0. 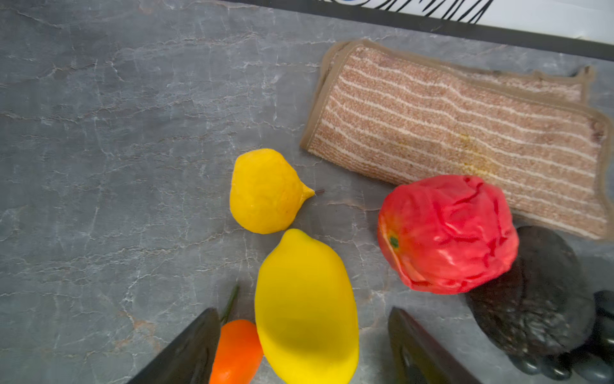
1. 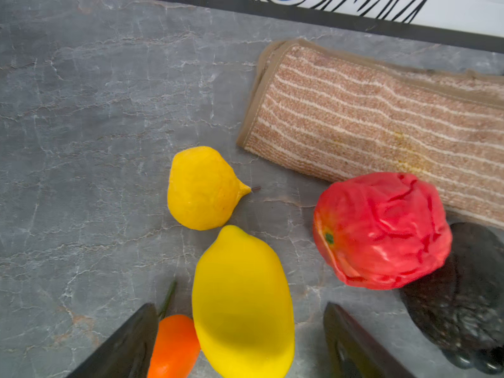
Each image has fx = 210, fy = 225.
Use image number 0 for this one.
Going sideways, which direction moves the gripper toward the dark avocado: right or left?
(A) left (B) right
B
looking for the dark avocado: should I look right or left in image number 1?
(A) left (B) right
B
